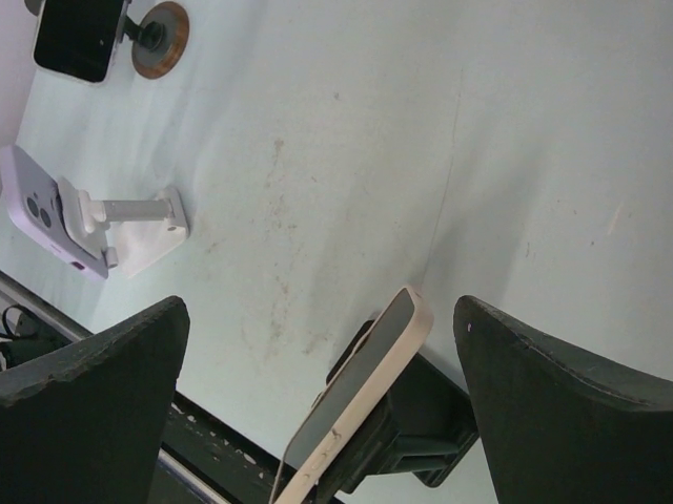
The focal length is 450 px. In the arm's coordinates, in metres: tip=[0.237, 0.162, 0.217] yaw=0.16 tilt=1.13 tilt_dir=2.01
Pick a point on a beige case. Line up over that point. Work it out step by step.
Beige case: pixel (410, 340)
Spot straight below the gripper: (419, 315)
Error right in the picture: about -0.004 m
Error up in the picture: about -0.013 m
Picture right, in the arm's axes = (cos(yaw), sin(yaw)) = (cos(0.16), sin(0.16)) = (0.987, 0.159)
Picture up, in the arm's axes = (-sin(yaw), cos(yaw)) = (-0.159, 0.987)
Move = error right * picture right + error up * picture up = -0.004 * (0.987, 0.159) + (-0.013) * (-0.159, 0.987) = (-0.002, -0.013) m
Target = tip + move = (0.237, 0.162) + (-0.002, -0.013) = (0.235, 0.149) m
Length of the move = sqrt((-0.002)^2 + (-0.013)^2) = 0.013 m
Lined up to begin with (within 0.02 m)? 0.013 < 0.02, so yes
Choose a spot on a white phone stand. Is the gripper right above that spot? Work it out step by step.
White phone stand: pixel (150, 231)
Spot straight below the gripper: (419, 315)
Error right in the picture: about -0.325 m
Error up in the picture: about 0.102 m
Picture right, in the arm's axes = (cos(yaw), sin(yaw)) = (cos(0.16), sin(0.16)) = (0.987, 0.159)
Picture up, in the arm's axes = (-sin(yaw), cos(yaw)) = (-0.159, 0.987)
Move = error right * picture right + error up * picture up = -0.325 * (0.987, 0.159) + 0.102 * (-0.159, 0.987) = (-0.337, 0.049) m
Target = tip + move = (0.237, 0.162) + (-0.337, 0.049) = (-0.100, 0.211) m
Length of the move = sqrt((-0.337)^2 + 0.049^2) = 0.341 m
Lined up (within 0.02 m)? 0.341 >= 0.02, so no
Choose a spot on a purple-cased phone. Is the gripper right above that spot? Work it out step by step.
Purple-cased phone: pixel (29, 186)
Spot straight below the gripper: (419, 315)
Error right in the picture: about -0.291 m
Error up in the picture: about 0.108 m
Picture right, in the arm's axes = (cos(yaw), sin(yaw)) = (cos(0.16), sin(0.16)) = (0.987, 0.159)
Picture up, in the arm's axes = (-sin(yaw), cos(yaw)) = (-0.159, 0.987)
Move = error right * picture right + error up * picture up = -0.291 * (0.987, 0.159) + 0.108 * (-0.159, 0.987) = (-0.304, 0.060) m
Target = tip + move = (0.237, 0.162) + (-0.304, 0.060) = (-0.067, 0.222) m
Length of the move = sqrt((-0.304)^2 + 0.060^2) = 0.310 m
Lined up (within 0.02 m)? 0.310 >= 0.02, so no
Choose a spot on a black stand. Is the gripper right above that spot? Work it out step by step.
Black stand: pixel (413, 438)
Spot straight below the gripper: (419, 315)
Error right in the picture: about -0.019 m
Error up in the picture: about -0.070 m
Picture right, in the arm's axes = (cos(yaw), sin(yaw)) = (cos(0.16), sin(0.16)) = (0.987, 0.159)
Picture up, in the arm's axes = (-sin(yaw), cos(yaw)) = (-0.159, 0.987)
Move = error right * picture right + error up * picture up = -0.019 * (0.987, 0.159) + (-0.070) * (-0.159, 0.987) = (-0.008, -0.072) m
Target = tip + move = (0.237, 0.162) + (-0.008, -0.072) = (0.229, 0.090) m
Length of the move = sqrt((-0.008)^2 + (-0.072)^2) = 0.072 m
Lined up (within 0.02 m)? 0.072 >= 0.02, so no
